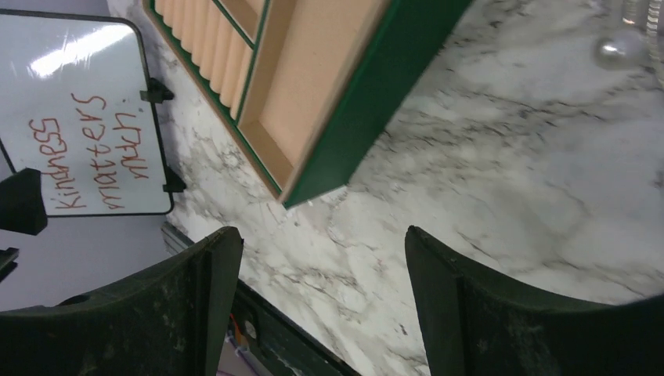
Query: In normalised coordinates running from -1 at the right edge to +1 at the left edge, is the pearl's horizontal coordinate negative or positive?
Result: negative
Query: To tow the pearl further from the centre of the photo, which side of it should the rope be tied to, left or right?
Result: right
